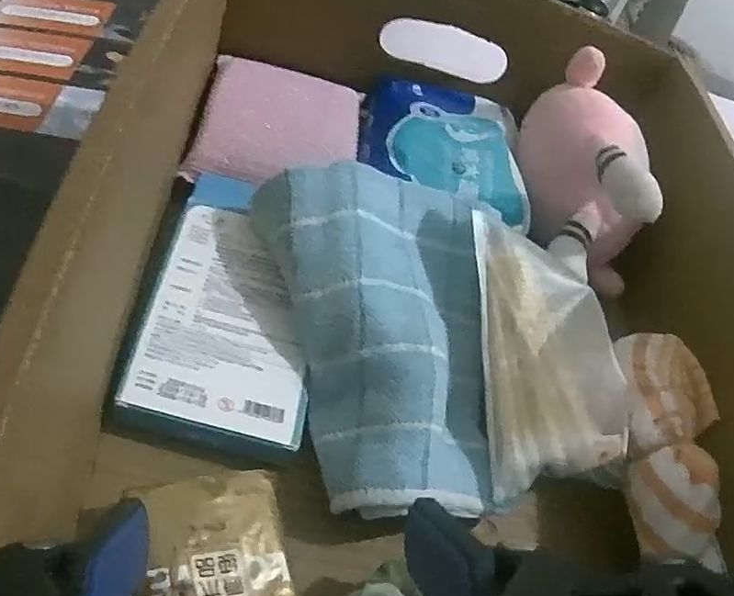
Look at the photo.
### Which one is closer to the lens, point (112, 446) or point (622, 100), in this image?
point (112, 446)

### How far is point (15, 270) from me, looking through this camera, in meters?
~0.332 m

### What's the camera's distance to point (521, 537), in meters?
~0.272 m

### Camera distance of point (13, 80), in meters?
~0.422 m

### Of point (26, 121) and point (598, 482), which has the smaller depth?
point (598, 482)

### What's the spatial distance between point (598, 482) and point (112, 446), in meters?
~0.206 m

